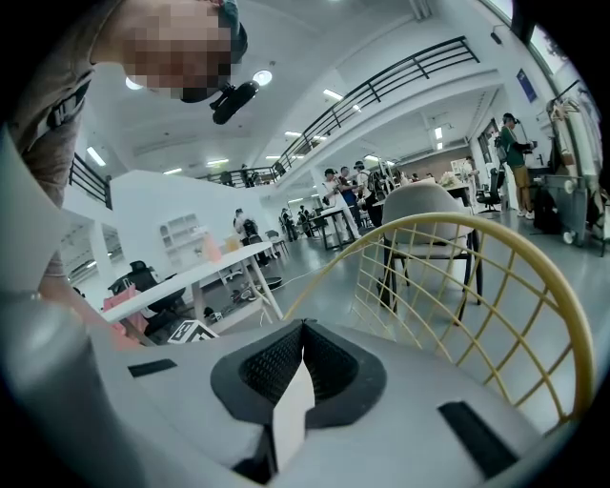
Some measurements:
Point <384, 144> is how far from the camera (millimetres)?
3610
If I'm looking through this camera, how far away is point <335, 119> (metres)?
3.122
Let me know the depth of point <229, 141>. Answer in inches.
192.6
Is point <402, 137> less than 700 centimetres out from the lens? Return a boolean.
true
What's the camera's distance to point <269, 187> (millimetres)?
5340
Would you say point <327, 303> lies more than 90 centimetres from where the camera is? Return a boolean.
true
